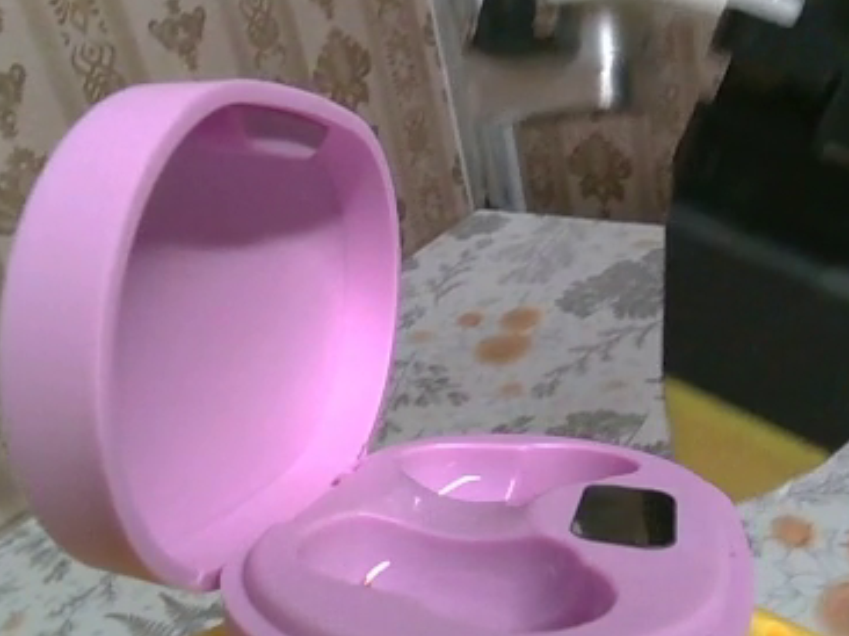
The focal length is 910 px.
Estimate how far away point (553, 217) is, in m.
0.816
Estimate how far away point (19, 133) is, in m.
0.549
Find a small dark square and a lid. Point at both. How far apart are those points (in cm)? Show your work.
Small dark square: pixel (618, 516), depth ≈ 7.6 cm
Lid: pixel (200, 300), depth ≈ 8.4 cm
Offset in the image plane ≈ 4.2 cm
Depth offset = 8.4 - 7.6 = 0.8 cm
Total distance = √(offset in the image plane² + depth offset²) = √(4.2² + 0.8²) = 4.3 cm
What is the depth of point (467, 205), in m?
0.909
